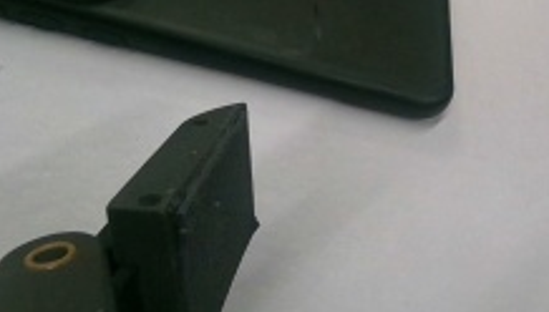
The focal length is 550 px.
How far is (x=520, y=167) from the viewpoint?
177 mm

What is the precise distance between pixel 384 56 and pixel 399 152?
0.101 feet

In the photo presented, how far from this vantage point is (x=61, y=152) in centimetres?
14.5

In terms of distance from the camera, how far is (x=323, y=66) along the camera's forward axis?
16.3 centimetres

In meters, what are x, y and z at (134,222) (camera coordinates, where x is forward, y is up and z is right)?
(0.069, -0.008, -0.016)

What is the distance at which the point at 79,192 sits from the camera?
0.142 m

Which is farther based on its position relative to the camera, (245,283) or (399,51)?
(399,51)

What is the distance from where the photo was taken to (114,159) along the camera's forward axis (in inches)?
5.79

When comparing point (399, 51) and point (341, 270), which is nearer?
point (341, 270)

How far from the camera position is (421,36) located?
178 mm

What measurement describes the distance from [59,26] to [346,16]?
8.2 cm

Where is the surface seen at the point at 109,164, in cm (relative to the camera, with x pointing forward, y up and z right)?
(14.6, -0.2, -4.0)

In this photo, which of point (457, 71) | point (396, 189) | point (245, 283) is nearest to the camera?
point (245, 283)

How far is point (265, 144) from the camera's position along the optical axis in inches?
6.23

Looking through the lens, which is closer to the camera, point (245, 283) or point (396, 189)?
point (245, 283)

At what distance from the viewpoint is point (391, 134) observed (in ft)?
0.558

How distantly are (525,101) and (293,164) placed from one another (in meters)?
0.095

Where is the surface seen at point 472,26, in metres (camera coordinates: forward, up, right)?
(0.200, 0.050, 0.076)

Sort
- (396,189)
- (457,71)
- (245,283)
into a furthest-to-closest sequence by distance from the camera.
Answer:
(457,71) → (396,189) → (245,283)

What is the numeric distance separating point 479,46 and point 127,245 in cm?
16.6

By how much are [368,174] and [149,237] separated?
0.334 feet

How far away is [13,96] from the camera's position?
0.486 ft

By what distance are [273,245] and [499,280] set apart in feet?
0.229
